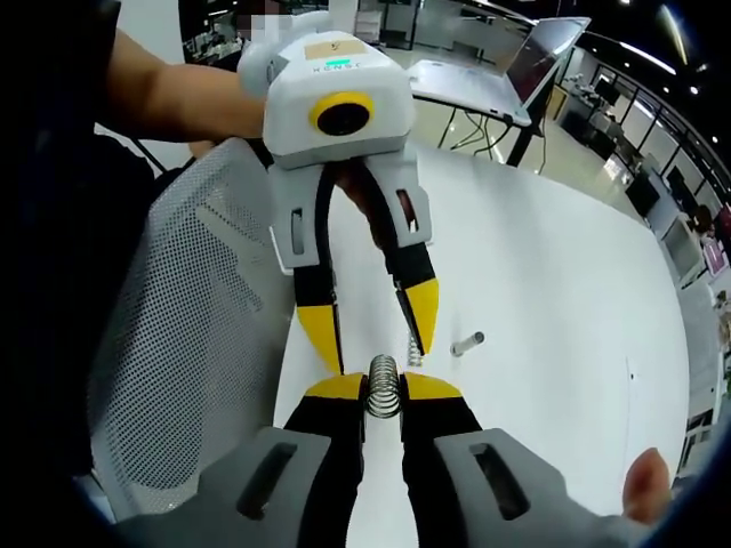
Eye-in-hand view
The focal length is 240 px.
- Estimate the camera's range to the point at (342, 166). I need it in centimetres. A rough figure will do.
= 14
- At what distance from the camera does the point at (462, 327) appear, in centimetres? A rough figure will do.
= 27
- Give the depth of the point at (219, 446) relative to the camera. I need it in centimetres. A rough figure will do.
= 16
